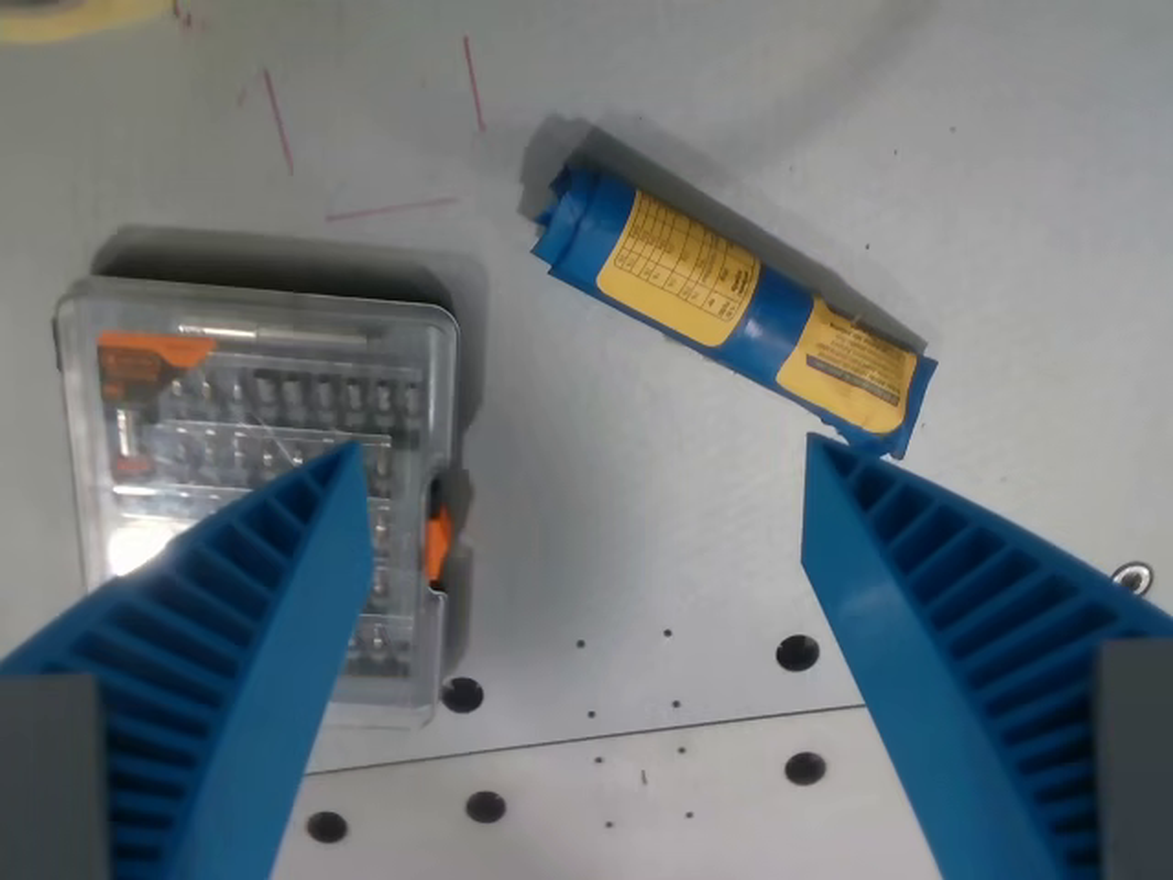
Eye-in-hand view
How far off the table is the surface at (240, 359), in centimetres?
approximately 2.0 cm
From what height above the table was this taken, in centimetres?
approximately 38.0 cm
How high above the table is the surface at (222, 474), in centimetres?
approximately 1.8 cm
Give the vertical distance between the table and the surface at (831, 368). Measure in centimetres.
approximately 2.8 cm
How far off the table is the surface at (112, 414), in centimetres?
approximately 2.2 cm
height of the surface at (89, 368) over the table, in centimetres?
approximately 2.3 cm
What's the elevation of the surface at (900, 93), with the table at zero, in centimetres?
approximately 0.0 cm
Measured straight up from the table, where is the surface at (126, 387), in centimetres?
approximately 2.2 cm
